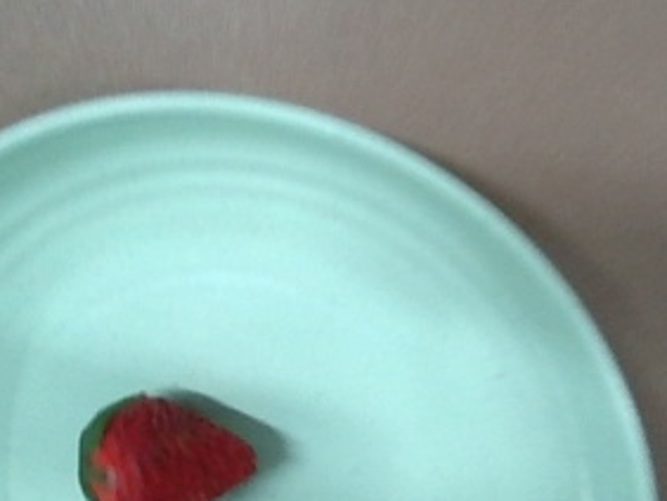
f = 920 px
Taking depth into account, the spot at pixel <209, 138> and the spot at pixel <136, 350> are 5.4 cm apart.
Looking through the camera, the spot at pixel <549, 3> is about 19.5 cm away.
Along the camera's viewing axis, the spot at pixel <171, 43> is 20.9 cm out.
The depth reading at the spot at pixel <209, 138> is 19.7 cm.
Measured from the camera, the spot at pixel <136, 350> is 21.5 cm away.
